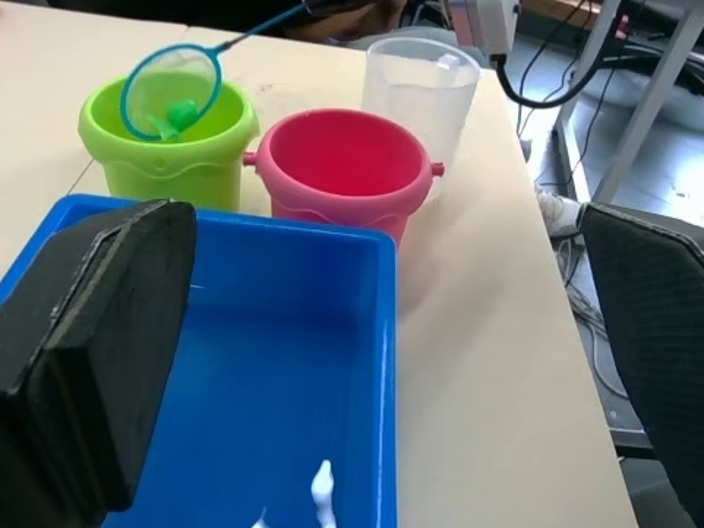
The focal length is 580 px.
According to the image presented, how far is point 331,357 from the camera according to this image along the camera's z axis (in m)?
0.343

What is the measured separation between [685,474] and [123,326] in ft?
0.236

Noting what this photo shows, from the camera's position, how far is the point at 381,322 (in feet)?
0.932

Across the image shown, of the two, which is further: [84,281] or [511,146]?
[511,146]

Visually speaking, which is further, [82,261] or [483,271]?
[483,271]

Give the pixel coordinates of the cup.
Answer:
(420, 76)

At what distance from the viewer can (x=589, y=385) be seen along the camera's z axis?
370 mm

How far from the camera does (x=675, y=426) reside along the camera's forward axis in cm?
7.4

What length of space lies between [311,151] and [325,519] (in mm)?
239

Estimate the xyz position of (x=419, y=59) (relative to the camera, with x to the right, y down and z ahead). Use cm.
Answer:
(5.5, -16.8, 46.7)

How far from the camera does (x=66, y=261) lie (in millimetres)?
69

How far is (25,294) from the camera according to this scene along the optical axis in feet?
0.211

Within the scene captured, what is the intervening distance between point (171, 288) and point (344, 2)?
317mm

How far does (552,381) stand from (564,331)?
47 millimetres

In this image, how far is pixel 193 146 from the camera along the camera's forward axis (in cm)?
35.1

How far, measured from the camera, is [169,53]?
398 millimetres

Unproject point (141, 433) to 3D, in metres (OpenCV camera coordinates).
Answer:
(-0.027, 0.022, 0.074)
